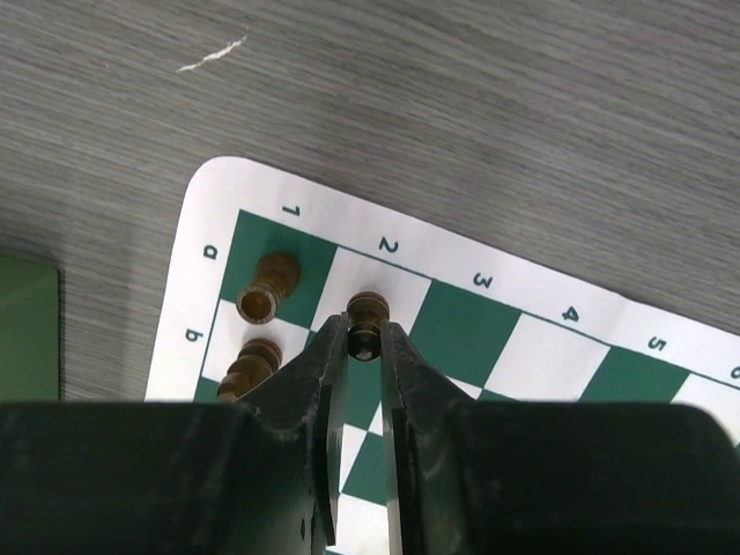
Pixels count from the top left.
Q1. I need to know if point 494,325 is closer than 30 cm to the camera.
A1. Yes

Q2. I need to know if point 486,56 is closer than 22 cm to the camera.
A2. Yes

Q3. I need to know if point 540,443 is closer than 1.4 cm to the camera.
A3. No

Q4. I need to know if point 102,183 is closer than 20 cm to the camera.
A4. Yes

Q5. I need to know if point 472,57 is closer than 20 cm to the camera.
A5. Yes

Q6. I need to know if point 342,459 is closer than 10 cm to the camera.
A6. No

